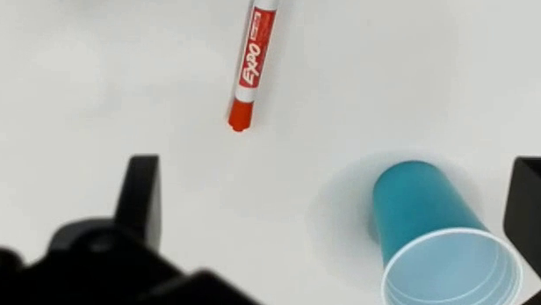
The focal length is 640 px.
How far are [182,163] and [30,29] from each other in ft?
0.544

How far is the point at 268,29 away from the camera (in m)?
0.476

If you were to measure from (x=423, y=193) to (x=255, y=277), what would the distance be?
0.608ft

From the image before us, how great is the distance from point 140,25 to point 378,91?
0.645 feet

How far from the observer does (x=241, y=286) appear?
0.616m

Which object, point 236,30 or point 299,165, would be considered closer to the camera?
point 236,30

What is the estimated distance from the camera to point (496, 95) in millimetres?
534

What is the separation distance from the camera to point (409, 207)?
50.4 centimetres

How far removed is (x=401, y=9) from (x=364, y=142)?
0.117m

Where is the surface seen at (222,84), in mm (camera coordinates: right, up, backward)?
(-38, 54, -509)

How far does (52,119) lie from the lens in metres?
0.511

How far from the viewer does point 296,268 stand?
1.998 ft

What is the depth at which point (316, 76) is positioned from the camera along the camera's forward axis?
20.18 inches

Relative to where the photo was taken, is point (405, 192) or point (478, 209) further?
point (478, 209)

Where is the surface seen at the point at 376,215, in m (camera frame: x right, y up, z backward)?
(0.087, -0.052, -0.554)

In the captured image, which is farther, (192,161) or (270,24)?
(192,161)

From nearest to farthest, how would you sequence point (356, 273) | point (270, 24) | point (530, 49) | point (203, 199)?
point (270, 24), point (530, 49), point (203, 199), point (356, 273)

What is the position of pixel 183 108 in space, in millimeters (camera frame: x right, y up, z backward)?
(-71, 36, -517)

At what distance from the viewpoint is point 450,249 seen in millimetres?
508

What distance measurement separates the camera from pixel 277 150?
54.5 cm

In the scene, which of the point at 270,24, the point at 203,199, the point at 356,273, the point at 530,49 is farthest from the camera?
the point at 356,273

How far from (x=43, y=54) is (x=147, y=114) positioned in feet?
0.312

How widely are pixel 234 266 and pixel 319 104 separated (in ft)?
0.593
